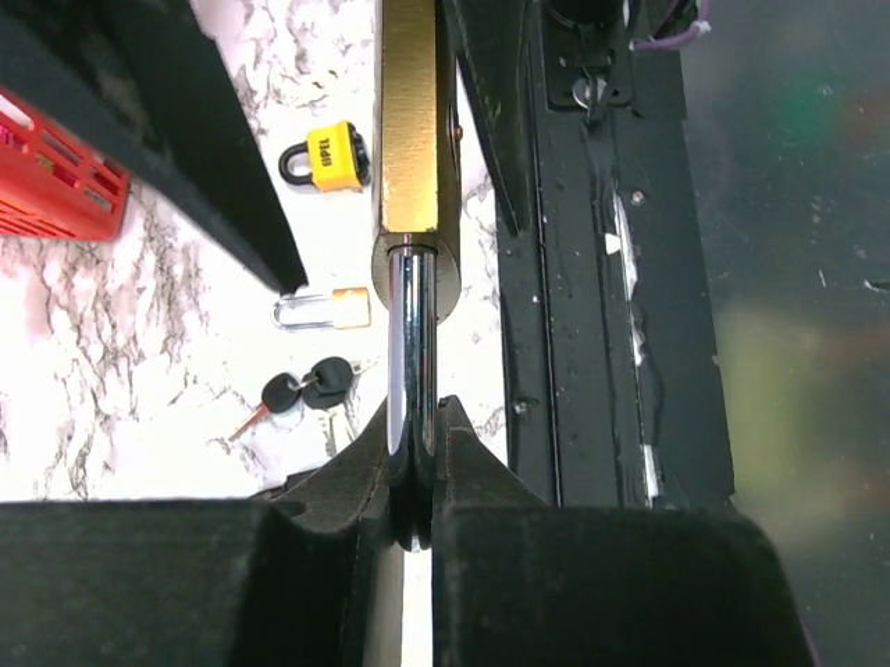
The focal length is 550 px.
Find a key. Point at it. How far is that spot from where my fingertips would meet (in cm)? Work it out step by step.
Where the fingertips would meet: at (425, 408), depth ≈ 14.9 cm
Key: at (282, 389), depth ≈ 39.1 cm
Ahead = object depth - fingertip depth = 39.1 - 14.9 = 24.2 cm
Right of the fingertips ≈ -11.3 cm
Down from the fingertips ≈ 1.7 cm
Straight-line distance = √(ahead² + right² + down²) = √(24.2² + (-11.3)² + 1.7²) = 26.8 cm
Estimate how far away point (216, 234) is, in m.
0.114
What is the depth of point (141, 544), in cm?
3.3
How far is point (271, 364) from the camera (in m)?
0.403
